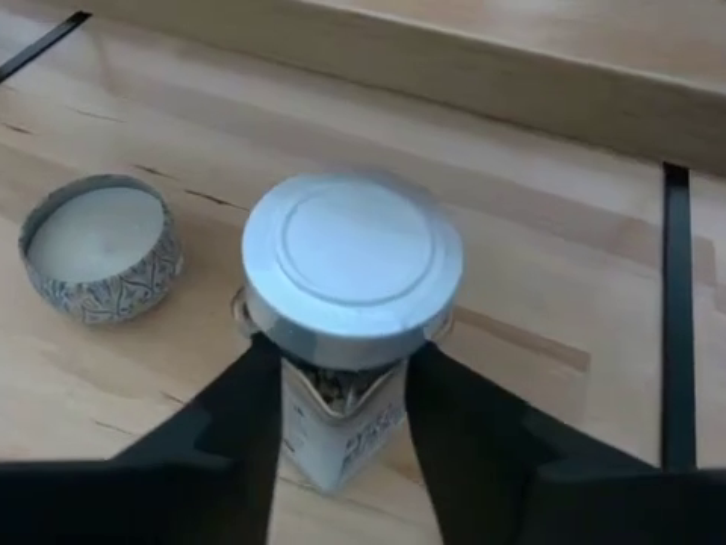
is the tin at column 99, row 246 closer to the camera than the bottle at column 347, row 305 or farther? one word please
Farther
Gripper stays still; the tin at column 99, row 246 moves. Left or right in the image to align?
Right
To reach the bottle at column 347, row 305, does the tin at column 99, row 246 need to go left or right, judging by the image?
Right
